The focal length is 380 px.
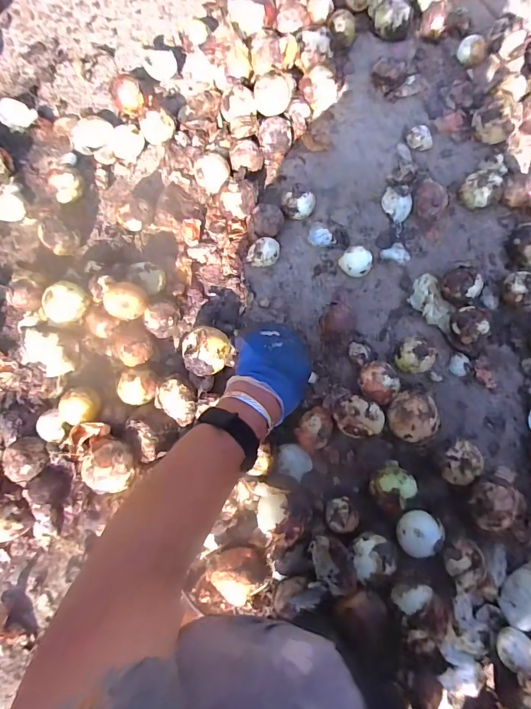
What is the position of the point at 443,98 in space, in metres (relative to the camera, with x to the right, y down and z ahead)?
(0.331, -0.475, 0.706)

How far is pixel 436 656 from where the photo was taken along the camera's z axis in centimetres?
49.6

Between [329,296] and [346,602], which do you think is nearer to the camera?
[346,602]

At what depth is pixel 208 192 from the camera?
62.7 cm

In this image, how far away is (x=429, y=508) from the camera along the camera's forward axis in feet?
1.791

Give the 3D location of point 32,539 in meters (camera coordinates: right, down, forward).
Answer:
(-0.309, 0.245, 0.505)

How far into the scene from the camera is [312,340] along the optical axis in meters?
0.597

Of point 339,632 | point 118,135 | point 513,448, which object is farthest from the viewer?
point 118,135

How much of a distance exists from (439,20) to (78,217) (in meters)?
0.734

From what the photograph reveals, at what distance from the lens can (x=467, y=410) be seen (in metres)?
0.579

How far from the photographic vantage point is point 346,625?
469mm

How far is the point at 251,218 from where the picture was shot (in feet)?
1.950

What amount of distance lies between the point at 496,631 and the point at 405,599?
0.450ft

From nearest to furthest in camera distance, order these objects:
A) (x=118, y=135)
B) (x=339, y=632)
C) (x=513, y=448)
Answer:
(x=339, y=632) → (x=513, y=448) → (x=118, y=135)

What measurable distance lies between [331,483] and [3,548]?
44.6 cm

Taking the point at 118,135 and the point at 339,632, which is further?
the point at 118,135

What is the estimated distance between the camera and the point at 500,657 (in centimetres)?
48.8

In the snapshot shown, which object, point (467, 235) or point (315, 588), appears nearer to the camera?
point (315, 588)

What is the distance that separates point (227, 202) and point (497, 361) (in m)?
0.488

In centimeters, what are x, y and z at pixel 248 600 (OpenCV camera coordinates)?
(-2.0, 30.3, 47.0)

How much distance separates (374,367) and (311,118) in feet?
1.531

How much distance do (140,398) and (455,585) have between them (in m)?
0.499

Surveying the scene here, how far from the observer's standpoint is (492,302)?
61.8cm
